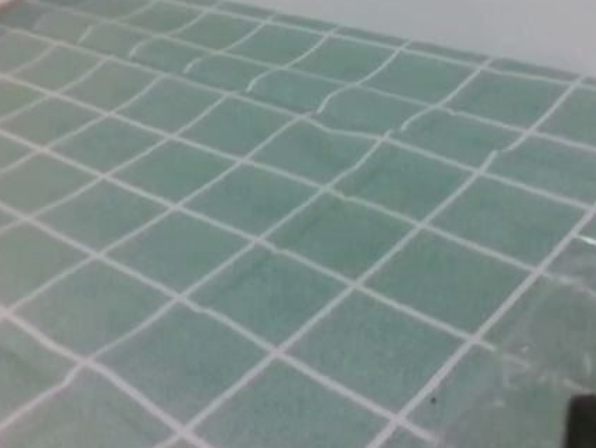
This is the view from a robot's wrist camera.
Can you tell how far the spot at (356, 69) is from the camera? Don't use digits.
Four hundred six millimetres.
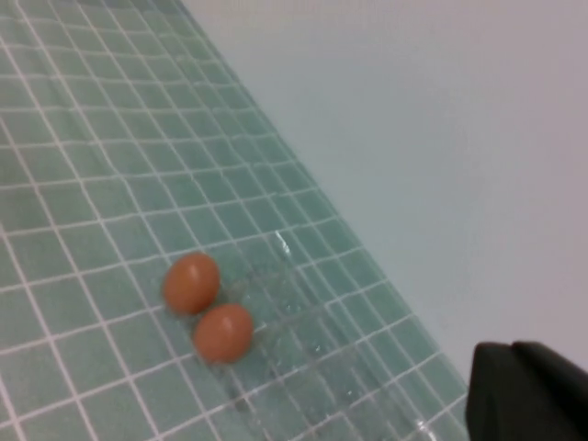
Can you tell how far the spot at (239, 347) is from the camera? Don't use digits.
Four hundred thirty-nine millimetres.
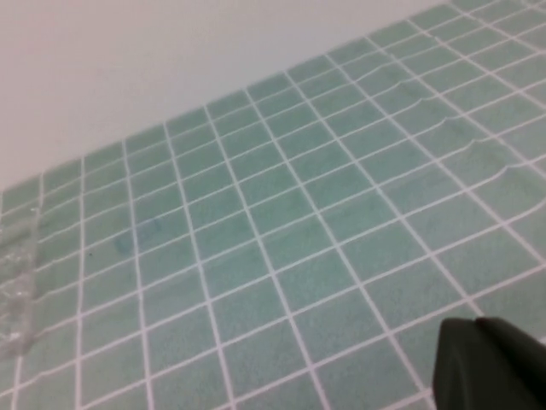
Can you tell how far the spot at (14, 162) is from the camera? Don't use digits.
Five hundred thirty-nine millimetres.
